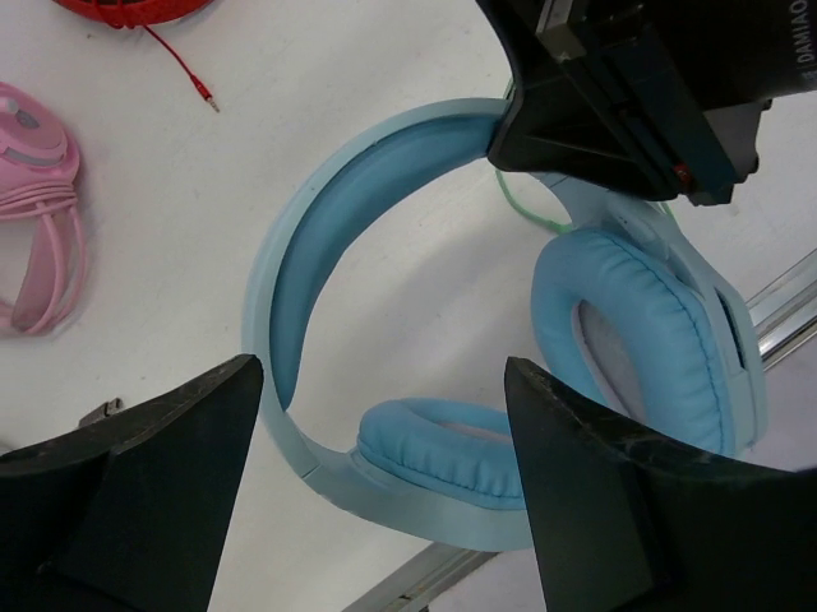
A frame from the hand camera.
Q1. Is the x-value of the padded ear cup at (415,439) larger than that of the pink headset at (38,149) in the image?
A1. Yes.

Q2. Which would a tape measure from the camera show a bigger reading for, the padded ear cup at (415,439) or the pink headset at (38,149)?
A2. The pink headset.

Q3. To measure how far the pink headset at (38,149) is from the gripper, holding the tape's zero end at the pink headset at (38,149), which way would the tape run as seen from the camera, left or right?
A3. Right.

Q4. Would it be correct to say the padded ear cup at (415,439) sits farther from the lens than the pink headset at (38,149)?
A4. No.

